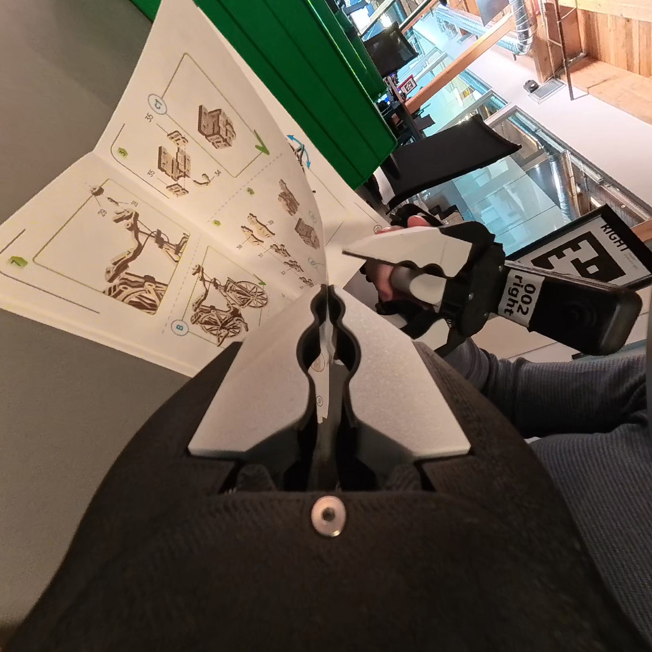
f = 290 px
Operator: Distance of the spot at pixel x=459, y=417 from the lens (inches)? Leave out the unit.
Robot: 3
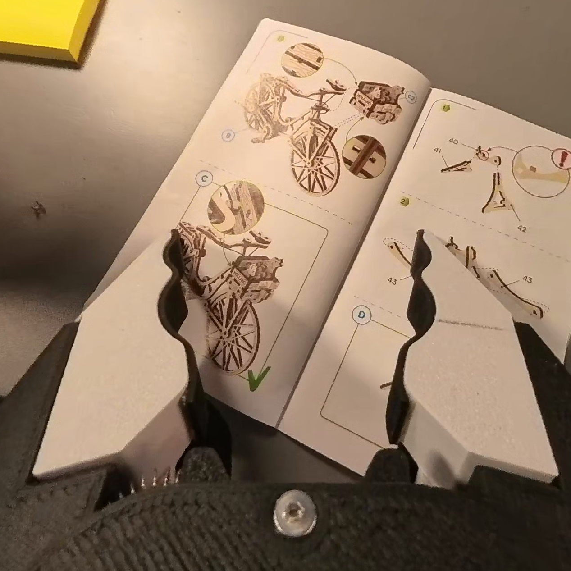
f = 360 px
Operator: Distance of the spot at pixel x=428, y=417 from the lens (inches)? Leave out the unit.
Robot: 3
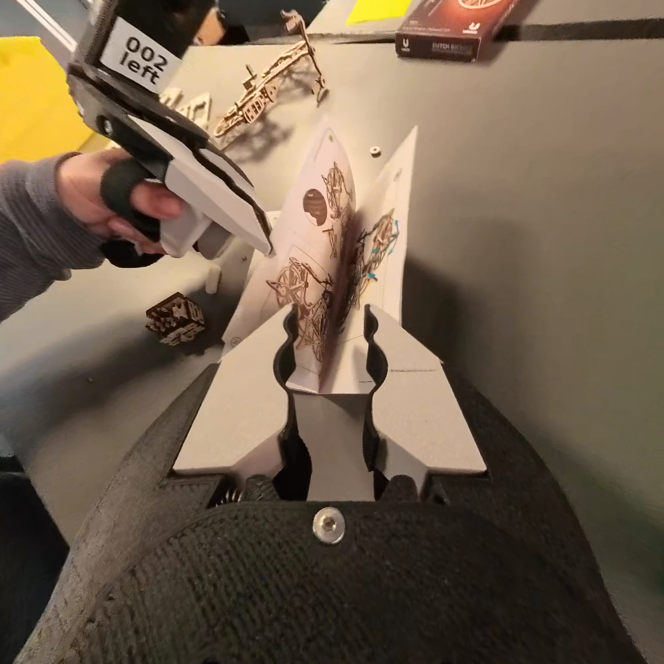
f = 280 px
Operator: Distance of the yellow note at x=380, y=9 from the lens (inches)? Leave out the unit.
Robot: 14
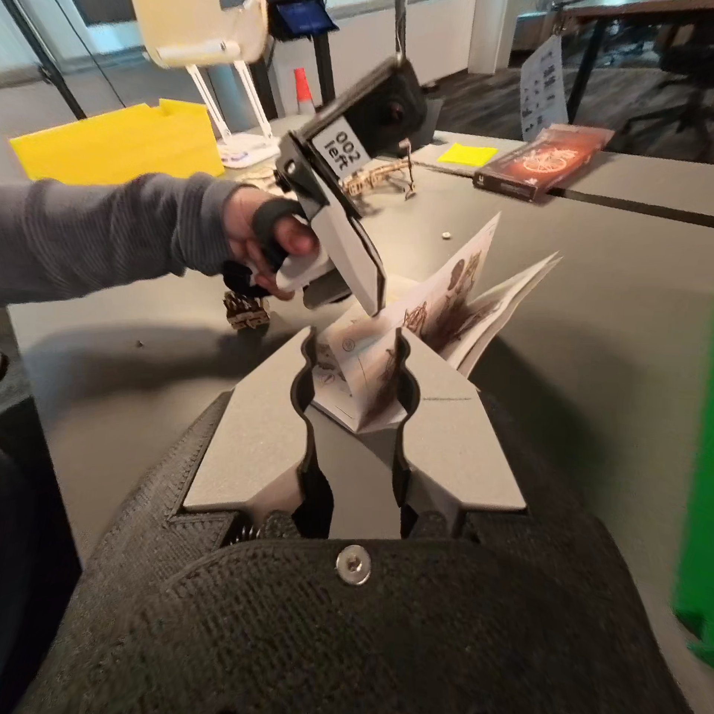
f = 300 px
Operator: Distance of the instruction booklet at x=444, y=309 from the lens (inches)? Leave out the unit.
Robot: 8
